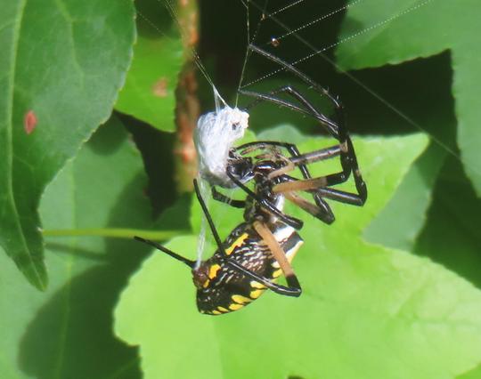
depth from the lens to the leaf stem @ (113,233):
0.238 m
